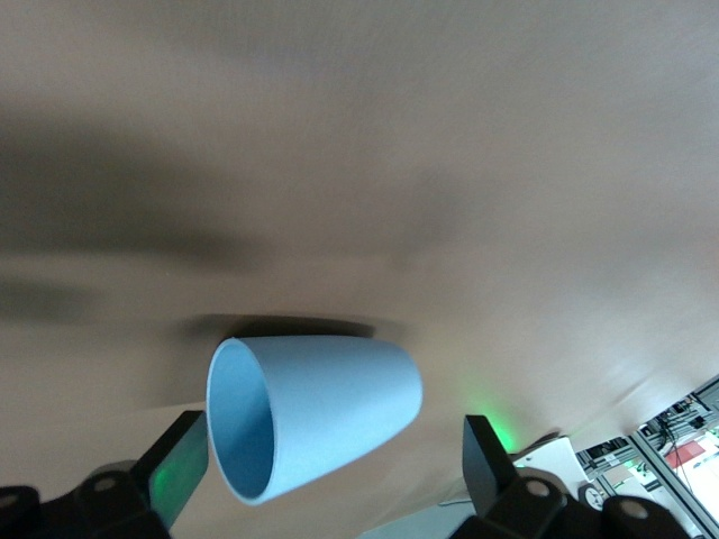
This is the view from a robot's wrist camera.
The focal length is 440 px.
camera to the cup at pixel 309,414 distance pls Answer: It's roughly 184 mm from the lens.
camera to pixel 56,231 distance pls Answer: It's roughly 148 mm from the lens.
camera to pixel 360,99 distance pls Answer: It's roughly 158 mm from the lens.
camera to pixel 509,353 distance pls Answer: It's roughly 400 mm from the lens.
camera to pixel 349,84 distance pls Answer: It's roughly 153 mm from the lens.
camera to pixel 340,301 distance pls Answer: It's roughly 241 mm from the lens.
